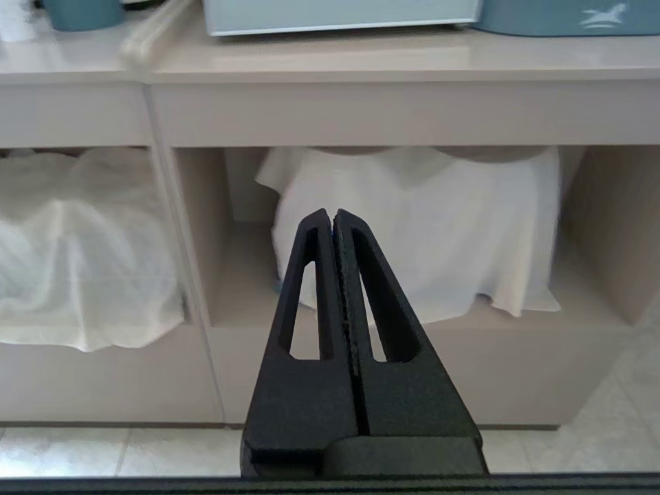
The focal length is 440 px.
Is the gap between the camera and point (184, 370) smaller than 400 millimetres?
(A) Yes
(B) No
B
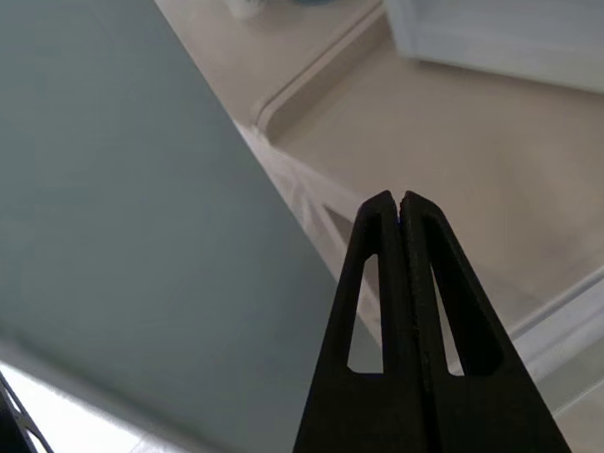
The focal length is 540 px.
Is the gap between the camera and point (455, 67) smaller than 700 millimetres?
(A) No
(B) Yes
B
